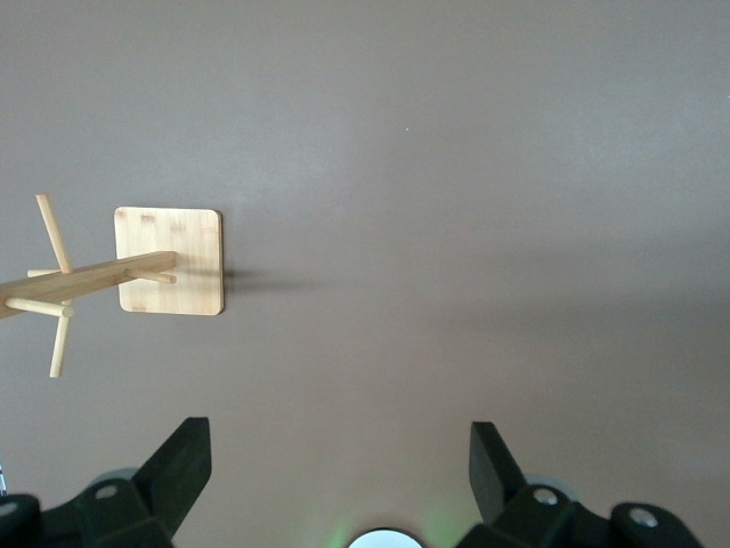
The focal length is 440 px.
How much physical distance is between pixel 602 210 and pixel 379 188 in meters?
0.32

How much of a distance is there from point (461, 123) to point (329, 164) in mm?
195

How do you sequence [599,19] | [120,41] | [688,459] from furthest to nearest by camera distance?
[688,459] → [120,41] → [599,19]

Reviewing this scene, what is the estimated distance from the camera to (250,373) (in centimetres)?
69.7

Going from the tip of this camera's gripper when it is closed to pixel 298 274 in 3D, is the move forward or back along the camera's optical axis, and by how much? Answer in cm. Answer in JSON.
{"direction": "forward", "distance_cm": 50.1}

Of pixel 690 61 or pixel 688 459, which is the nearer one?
pixel 690 61

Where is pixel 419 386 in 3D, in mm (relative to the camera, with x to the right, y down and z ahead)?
(78, 166, 683)

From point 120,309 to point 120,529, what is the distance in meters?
0.68

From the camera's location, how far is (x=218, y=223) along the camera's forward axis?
25.72 inches

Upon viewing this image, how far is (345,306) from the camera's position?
66.9cm

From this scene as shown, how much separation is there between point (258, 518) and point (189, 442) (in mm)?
712

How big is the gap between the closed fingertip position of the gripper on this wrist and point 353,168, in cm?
52.0

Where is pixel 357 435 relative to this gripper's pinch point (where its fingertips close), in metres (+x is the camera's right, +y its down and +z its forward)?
(-0.007, 0.187, 0.539)

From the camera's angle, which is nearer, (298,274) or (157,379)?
(298,274)

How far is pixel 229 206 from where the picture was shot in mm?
655

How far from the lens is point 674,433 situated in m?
0.67

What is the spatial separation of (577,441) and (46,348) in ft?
2.82

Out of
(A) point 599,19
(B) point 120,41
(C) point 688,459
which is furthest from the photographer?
(C) point 688,459

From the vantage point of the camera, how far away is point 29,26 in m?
0.63

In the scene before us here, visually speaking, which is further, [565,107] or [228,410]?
[228,410]

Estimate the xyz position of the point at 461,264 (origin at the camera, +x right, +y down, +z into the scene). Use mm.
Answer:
(136, -21, 648)

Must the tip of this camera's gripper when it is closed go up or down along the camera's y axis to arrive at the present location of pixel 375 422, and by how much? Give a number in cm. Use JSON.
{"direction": "down", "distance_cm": 16.5}

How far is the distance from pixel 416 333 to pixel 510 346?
141 millimetres

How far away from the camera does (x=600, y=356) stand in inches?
25.89

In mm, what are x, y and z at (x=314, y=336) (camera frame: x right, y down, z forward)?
(-83, 88, 680)

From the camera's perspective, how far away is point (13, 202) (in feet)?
2.21

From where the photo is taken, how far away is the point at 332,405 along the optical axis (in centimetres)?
69.7
